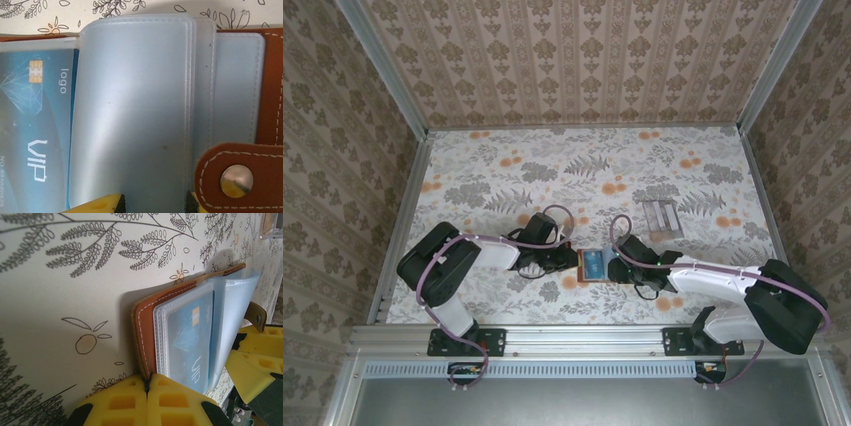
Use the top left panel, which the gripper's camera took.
**Question:** How much should the claw move across and up or down to aim at the card holder near (281, 83)?
[A] left 1.8 inches / down 1.9 inches
[B] right 1.8 inches / down 1.9 inches
[C] right 1.8 inches / up 1.9 inches
[D] left 1.8 inches / up 1.9 inches
**Answer:** C

**Question:** The blue credit card near (31, 146) closer than 2 inches to the fingertips?
[A] No
[B] Yes
**Answer:** A

**Question:** What advance is still needed to bring the fingertips level with the card holder near (281, 83)?
**Answer:** 0.3 inches.

